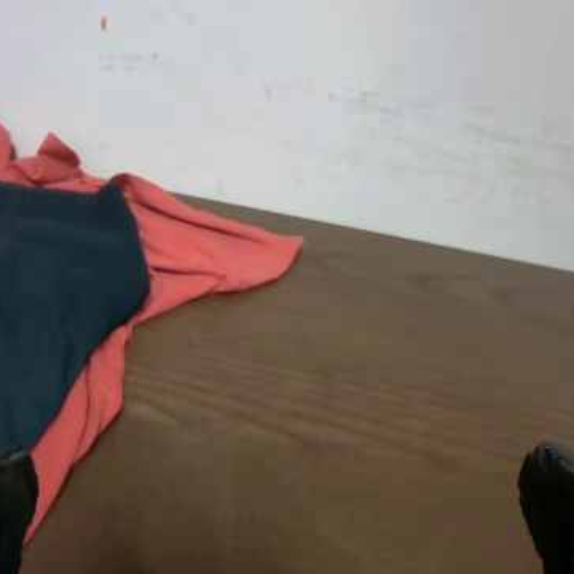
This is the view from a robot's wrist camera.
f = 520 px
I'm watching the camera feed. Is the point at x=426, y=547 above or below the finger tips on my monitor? Below
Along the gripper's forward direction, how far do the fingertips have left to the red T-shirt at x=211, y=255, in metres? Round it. About 0.38m
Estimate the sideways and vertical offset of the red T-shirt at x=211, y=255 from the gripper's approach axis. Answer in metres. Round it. Left: 0.07m / down: 0.12m
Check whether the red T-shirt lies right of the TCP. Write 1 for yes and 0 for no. 0
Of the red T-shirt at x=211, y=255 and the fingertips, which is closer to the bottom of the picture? The fingertips
